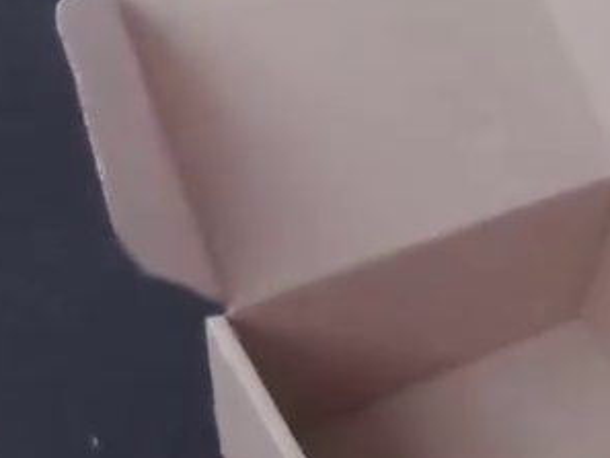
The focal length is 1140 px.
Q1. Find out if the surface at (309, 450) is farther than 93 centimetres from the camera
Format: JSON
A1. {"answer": false}

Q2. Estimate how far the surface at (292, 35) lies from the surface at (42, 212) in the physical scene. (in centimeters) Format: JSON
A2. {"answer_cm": 18.2}

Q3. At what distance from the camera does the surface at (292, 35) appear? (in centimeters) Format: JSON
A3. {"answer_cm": 39.7}

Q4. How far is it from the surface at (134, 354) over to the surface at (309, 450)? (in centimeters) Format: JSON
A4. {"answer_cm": 8.7}

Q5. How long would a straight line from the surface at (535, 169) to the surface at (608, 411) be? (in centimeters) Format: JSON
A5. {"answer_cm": 11.5}

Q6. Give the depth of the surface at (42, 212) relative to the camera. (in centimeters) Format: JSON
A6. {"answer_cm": 52.0}

